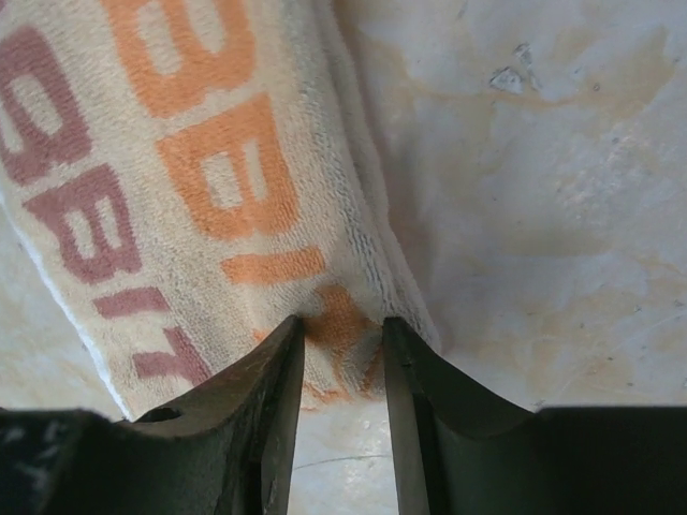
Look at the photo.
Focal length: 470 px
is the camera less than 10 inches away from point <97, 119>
yes
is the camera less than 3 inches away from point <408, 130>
no
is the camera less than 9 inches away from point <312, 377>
yes
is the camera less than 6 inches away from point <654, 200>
yes
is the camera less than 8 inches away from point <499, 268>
yes
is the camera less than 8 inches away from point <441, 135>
yes
